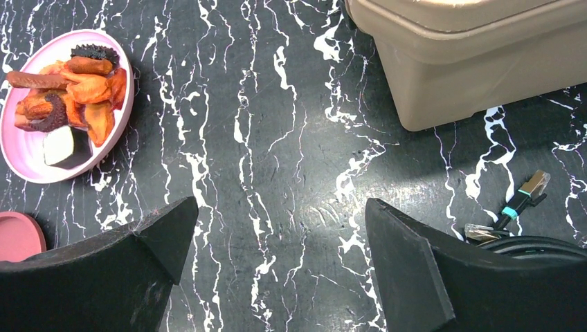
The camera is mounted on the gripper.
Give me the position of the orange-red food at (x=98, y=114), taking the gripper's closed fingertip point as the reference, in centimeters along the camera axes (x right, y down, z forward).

-22.3, -8.2, 20.2

